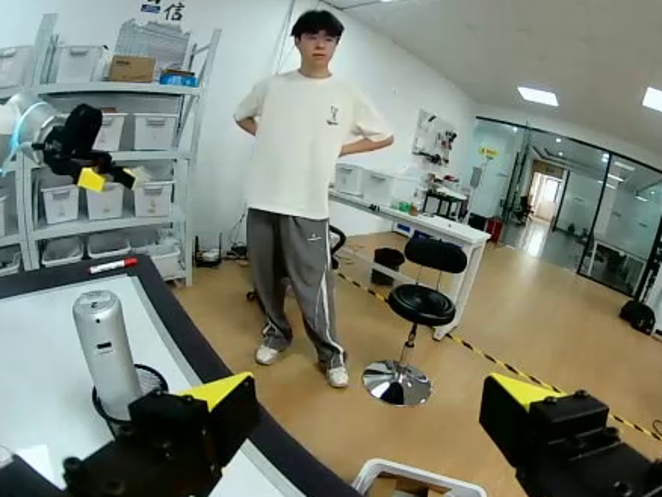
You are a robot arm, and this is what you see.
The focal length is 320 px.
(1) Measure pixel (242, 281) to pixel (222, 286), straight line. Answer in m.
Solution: From pixel (242, 281) to pixel (222, 286) it is 0.18 m.
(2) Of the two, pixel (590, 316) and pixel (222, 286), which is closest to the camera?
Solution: Between pixel (222, 286) and pixel (590, 316), the nearer to the camera turns out to be pixel (222, 286).
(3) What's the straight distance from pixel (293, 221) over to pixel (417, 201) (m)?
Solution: Measured in 3D, the distance from pixel (293, 221) to pixel (417, 201) is 1.27 m.
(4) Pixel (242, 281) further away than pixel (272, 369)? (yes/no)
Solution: Yes
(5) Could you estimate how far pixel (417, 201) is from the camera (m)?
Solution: Pixel (417, 201) has a depth from the camera of 2.28 m.
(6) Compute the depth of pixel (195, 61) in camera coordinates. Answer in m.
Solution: Seen from the camera, pixel (195, 61) lies at a depth of 2.02 m.
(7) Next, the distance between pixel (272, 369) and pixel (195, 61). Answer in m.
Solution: Straight-line distance, pixel (272, 369) to pixel (195, 61): 2.27 m.
